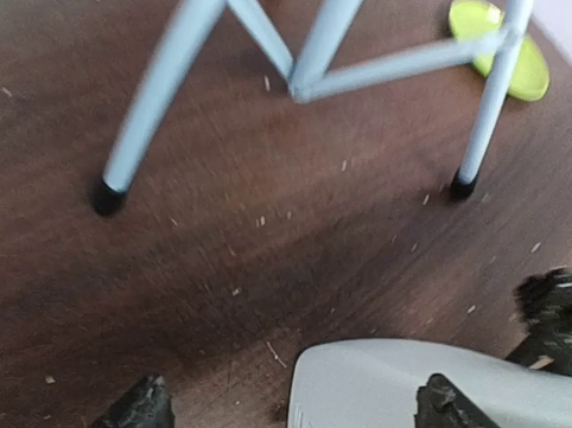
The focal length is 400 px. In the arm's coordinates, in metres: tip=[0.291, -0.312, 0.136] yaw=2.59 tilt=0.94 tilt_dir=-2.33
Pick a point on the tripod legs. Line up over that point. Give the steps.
Tripod legs: pixel (167, 85)
Where the gripper would land: (229, 390)
Error right in the picture ≈ -0.049 m
Error up in the picture ≈ 0.119 m
Picture right, in the arm's axes = (cos(yaw), sin(yaw)) = (cos(2.59), sin(2.59)) = (-0.852, 0.524)
Picture up, in the arm's axes = (-sin(yaw), cos(yaw)) = (-0.524, -0.852)
Move = error right × picture right + error up × picture up = -0.049 × (-0.852, 0.524) + 0.119 × (-0.524, -0.852) = (-0.021, -0.127) m
Goal = tip + move = (0.291, -0.312) + (-0.021, -0.127) = (0.270, -0.439) m
Distance to move = √((-0.021)² + (-0.127)²) = 0.129 m
Lined up to begin with (within 0.02 m)? 0.129 ≥ 0.02, so no
